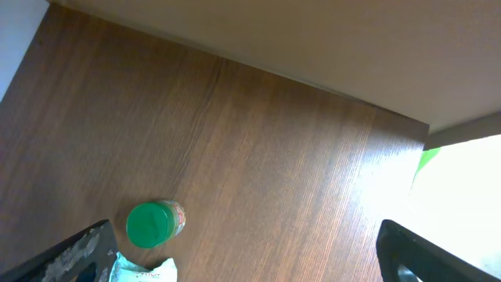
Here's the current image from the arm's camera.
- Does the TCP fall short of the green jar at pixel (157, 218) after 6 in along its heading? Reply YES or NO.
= YES
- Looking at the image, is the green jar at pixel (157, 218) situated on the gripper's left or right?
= left
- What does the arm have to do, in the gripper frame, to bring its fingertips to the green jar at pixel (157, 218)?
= 5.3 in left / 7.4 in down / 8.6 in forward
